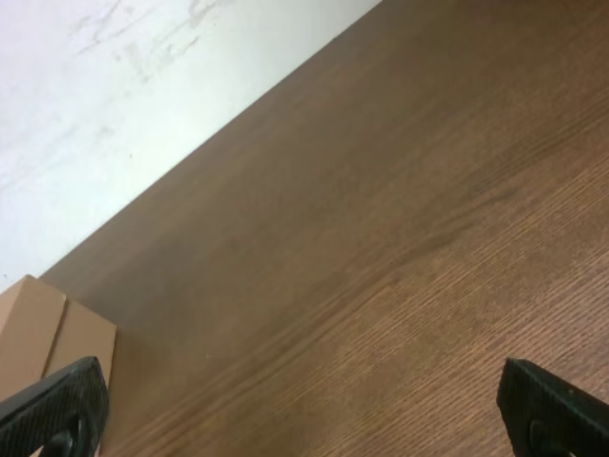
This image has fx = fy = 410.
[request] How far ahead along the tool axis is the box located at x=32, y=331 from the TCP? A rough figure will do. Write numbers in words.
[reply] Seven inches
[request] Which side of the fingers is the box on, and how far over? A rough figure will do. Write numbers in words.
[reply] Left: nine inches
